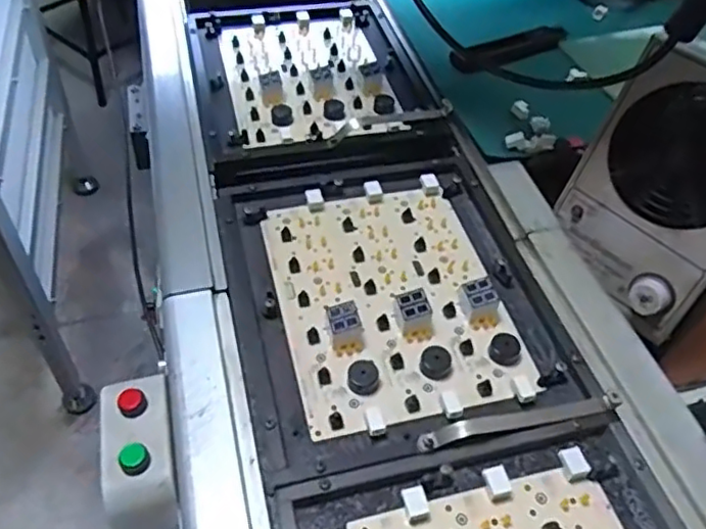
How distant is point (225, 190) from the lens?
555 millimetres

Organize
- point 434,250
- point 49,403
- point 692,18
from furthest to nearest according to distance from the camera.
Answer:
point 49,403, point 434,250, point 692,18

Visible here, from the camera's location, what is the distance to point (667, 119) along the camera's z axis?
1.655 feet

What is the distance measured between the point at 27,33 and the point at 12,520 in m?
0.895

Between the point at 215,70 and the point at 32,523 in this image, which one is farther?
the point at 32,523

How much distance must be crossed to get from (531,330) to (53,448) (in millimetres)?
1028

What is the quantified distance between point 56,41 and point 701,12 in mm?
2210

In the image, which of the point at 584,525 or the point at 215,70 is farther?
the point at 215,70

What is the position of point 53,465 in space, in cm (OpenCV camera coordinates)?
(-54.7, 36.7, 115.3)

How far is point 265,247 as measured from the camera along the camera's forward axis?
0.517m

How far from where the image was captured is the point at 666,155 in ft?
1.670

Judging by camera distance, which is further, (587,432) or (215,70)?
(215,70)

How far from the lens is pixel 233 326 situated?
0.463m

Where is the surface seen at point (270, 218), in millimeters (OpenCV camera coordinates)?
(-71, -40, 539)

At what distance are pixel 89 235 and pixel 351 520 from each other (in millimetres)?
1228

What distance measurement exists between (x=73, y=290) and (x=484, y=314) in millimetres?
1180

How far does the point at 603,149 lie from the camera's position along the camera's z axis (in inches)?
21.33

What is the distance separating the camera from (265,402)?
42.3 cm

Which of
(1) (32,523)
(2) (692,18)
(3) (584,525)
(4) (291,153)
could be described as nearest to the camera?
(3) (584,525)

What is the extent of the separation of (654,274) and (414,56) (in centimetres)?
35.1

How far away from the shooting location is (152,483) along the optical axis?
380mm

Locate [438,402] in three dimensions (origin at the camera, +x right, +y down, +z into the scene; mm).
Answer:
(58, 94, 431)

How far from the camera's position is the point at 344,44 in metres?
0.730
